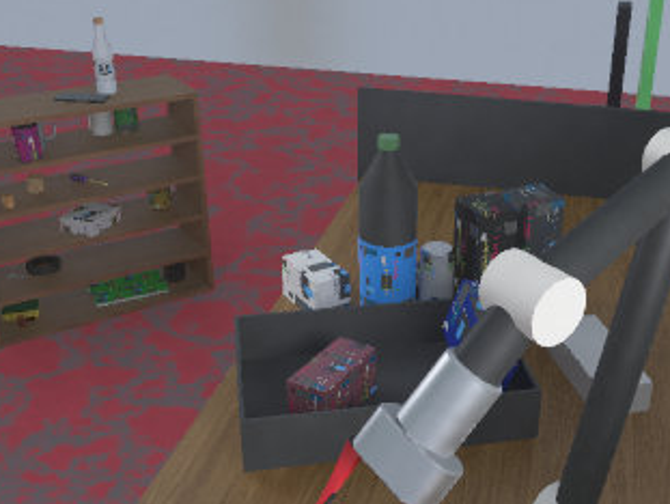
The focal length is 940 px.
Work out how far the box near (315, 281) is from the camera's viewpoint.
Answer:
roughly 147 cm
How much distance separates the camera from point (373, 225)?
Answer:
roughly 138 cm
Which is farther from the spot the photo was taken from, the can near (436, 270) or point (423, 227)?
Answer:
point (423, 227)
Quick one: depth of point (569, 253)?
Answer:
roughly 71 cm
